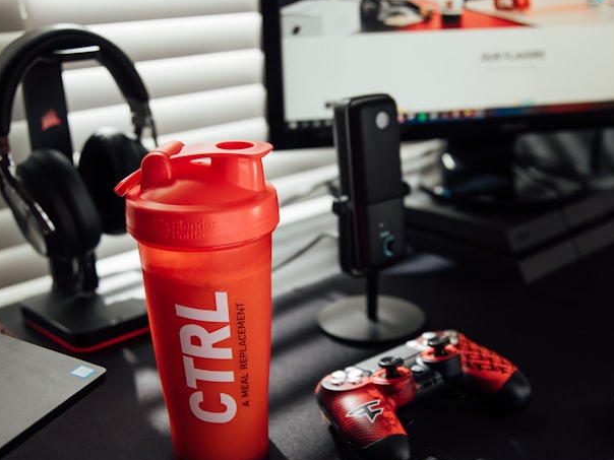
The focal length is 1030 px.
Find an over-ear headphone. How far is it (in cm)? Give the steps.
Position in the image: (51, 167)
Endpoints: (49, 26), (75, 286)
Size in pixels = √((75 - 49)² + (286 - 26)²) = 261 px
Real size ≈ 20.8 cm
Distance from the camera = focal length · real size / size in pixels = 1030 · 20.8 / 261 = 82.1 cm
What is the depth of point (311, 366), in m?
0.831
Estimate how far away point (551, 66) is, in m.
0.997
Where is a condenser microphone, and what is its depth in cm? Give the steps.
Position in the image: (369, 220)
Endpoints: (367, 96), (371, 340)
Size in pixels = √((371 - 367)² + (340 - 96)²) = 244 px
Real size ≈ 19.4 cm
Distance from the camera = focal length · real size / size in pixels = 1030 · 19.4 / 244 = 81.9 cm
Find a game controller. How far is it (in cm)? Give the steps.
Position in the image: (409, 382)
Endpoints: (325, 418), (506, 359)
Size in pixels = √((506 - 325)² + (418 - 359)²) = 190 px
Real size ≈ 13.7 cm
Distance from the camera = focal length · real size / size in pixels = 1030 · 13.7 / 190 = 74.3 cm
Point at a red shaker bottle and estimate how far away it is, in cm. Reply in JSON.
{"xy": [209, 293], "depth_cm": 61.8}
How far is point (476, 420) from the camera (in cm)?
75.5
